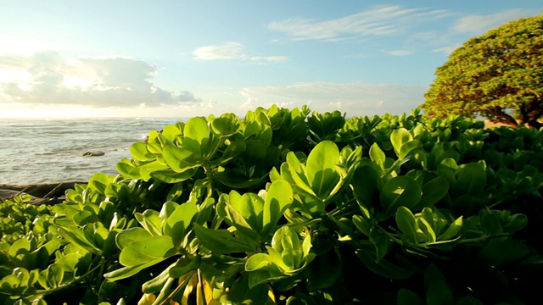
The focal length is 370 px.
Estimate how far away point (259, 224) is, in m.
0.682
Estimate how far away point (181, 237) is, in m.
0.679
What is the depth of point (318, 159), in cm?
72.3
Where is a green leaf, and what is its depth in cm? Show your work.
Location: (221, 241)
Edges: (194, 231), (253, 251)
Apparent size = √((253 − 194)² + (251 − 231)²) = 62 px
Actual size ≈ 11.0 cm
Depth = focal length × actual size ÷ apparent size = 370 × 11.0 ÷ 62 = 65.6 cm
